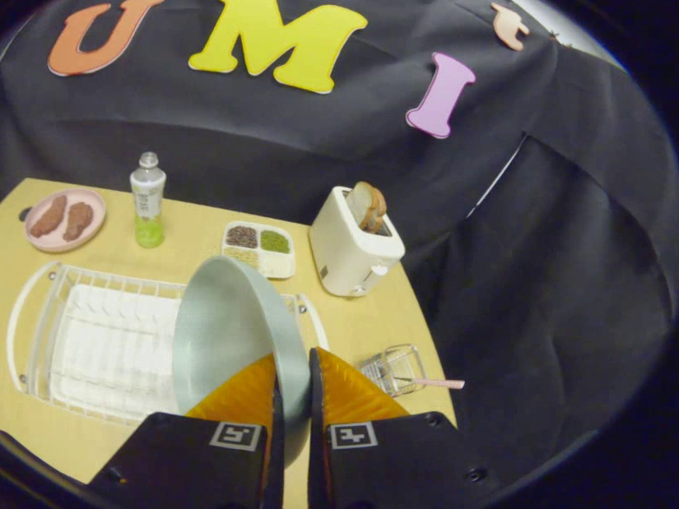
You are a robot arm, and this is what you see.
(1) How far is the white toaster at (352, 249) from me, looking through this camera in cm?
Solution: 50.9 cm
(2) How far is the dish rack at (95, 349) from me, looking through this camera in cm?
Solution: 24.5 cm
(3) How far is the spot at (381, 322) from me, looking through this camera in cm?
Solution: 59.2 cm
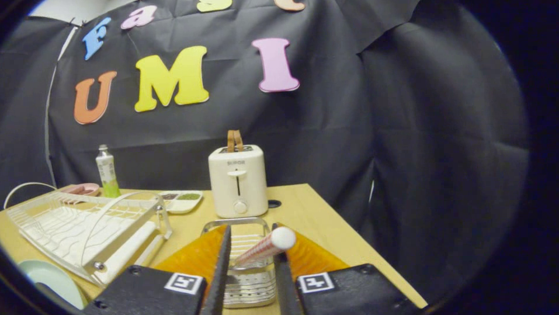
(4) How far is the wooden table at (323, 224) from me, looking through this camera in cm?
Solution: 34.7 cm
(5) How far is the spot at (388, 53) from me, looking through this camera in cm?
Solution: 53.4 cm
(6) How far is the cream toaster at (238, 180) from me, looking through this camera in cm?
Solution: 36.6 cm
